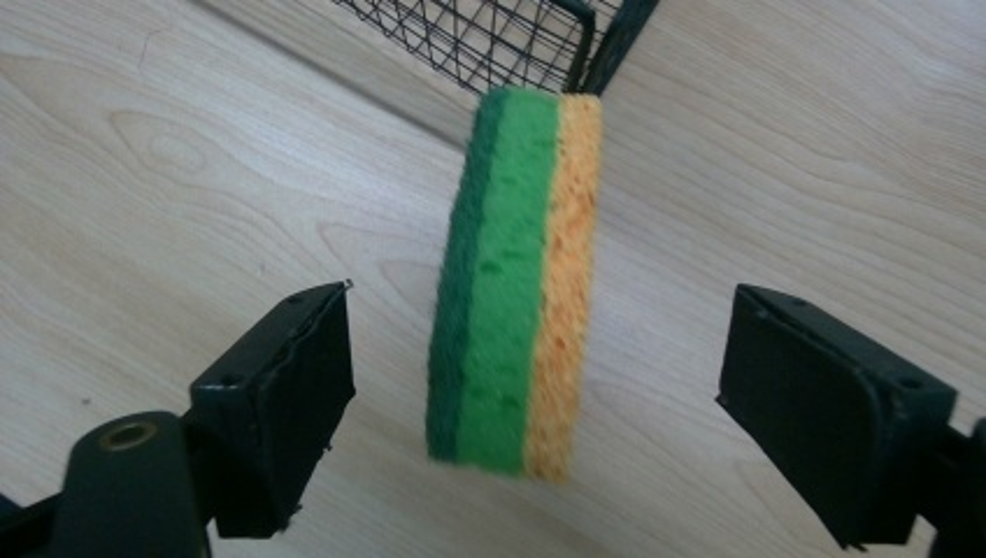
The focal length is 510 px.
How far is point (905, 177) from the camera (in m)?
0.20
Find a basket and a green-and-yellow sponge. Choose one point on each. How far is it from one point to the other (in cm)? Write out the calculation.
Basket: pixel (524, 40), depth: about 21.1 cm
Green-and-yellow sponge: pixel (512, 317), depth: about 8.5 cm
Offset across the image: about 10.7 cm
Depth offset = 21.1 - 8.5 = 12.6 cm
Straight-line distance = sqrt(offset across the image^2 + depth offset^2) = sqrt(10.7^2 + 12.6^2) = 16.5 cm
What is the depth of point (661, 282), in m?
0.19
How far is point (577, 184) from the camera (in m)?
0.09
